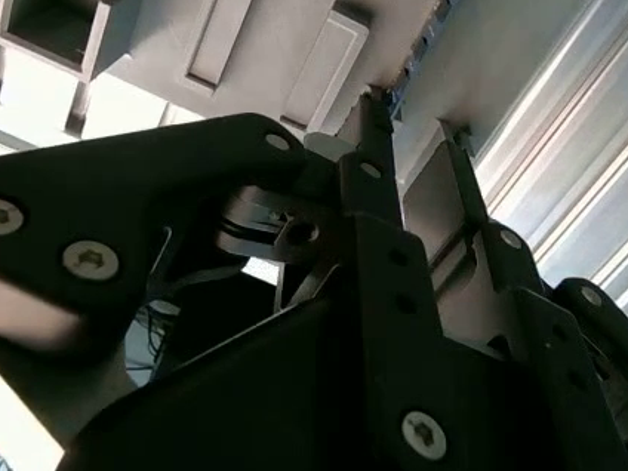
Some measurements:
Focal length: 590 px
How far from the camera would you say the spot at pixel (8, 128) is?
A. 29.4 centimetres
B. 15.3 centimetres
A
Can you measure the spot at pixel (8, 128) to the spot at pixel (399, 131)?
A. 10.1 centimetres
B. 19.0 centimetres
B
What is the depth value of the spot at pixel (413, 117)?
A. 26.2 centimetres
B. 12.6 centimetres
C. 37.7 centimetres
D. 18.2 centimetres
A
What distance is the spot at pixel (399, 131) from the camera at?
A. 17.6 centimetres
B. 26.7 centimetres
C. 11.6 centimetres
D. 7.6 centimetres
B
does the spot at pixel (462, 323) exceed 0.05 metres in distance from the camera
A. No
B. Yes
B
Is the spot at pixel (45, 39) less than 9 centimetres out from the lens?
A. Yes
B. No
B
